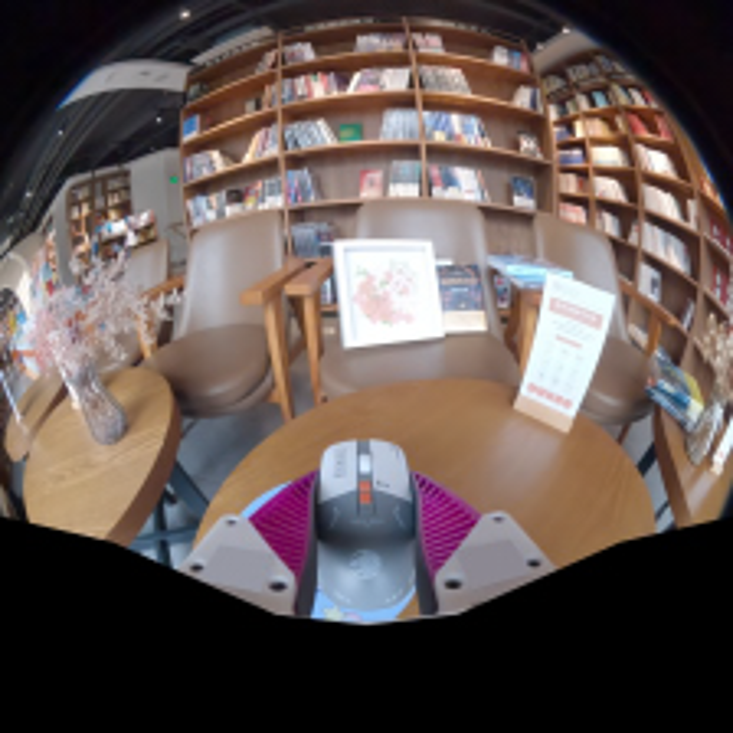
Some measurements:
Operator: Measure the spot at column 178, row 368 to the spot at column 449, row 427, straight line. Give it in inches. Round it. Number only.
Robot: 30
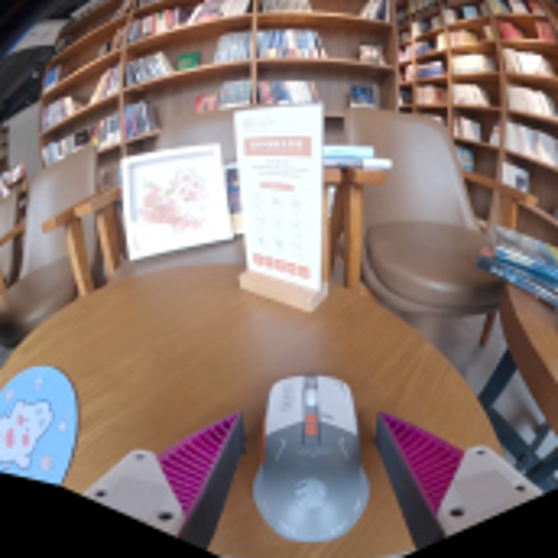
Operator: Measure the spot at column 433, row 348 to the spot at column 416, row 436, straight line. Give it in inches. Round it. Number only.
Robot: 6
